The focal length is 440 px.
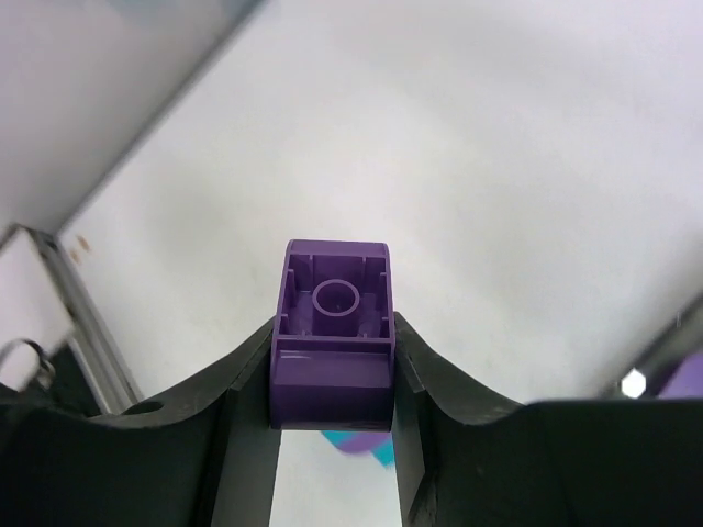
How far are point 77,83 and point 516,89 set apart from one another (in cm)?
51.0

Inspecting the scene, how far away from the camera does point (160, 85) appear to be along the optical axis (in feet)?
1.954

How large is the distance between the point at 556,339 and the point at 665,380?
0.070 metres

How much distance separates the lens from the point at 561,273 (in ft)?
1.048

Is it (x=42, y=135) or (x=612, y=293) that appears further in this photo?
(x=42, y=135)

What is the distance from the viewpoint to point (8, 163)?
534 millimetres

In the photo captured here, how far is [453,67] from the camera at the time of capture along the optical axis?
1.315 ft

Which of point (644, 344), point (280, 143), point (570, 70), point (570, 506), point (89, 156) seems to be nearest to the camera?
point (570, 506)

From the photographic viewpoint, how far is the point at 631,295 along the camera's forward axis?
0.980ft

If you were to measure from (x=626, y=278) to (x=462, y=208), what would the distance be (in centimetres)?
13.0

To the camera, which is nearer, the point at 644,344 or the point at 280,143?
the point at 644,344

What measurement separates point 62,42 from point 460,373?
60.3cm

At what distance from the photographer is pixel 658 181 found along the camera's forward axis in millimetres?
311

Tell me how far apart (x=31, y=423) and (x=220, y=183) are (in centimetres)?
46.3

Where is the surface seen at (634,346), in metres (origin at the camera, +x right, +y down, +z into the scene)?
(0.189, 0.054, 0.290)

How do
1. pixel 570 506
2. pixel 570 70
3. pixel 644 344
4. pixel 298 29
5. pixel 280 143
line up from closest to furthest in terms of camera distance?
pixel 570 506 < pixel 644 344 < pixel 570 70 < pixel 280 143 < pixel 298 29

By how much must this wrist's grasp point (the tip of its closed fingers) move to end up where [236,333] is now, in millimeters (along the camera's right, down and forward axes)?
(-105, 44, 261)

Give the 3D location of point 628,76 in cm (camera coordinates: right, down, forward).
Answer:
(21.8, -15.1, 33.9)

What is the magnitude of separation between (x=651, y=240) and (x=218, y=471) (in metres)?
0.335

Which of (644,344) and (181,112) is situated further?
(181,112)

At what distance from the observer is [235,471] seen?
0.076 meters

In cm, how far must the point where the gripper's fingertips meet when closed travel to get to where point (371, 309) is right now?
2.0

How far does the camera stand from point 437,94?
39.9cm

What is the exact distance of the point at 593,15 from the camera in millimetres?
363

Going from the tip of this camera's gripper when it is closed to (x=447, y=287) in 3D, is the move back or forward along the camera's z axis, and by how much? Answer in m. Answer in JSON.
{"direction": "forward", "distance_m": 0.199}

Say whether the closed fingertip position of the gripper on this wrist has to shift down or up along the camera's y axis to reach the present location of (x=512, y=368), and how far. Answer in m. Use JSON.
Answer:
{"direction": "down", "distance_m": 0.055}

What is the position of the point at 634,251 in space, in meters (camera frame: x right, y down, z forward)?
(0.199, -0.010, 0.305)
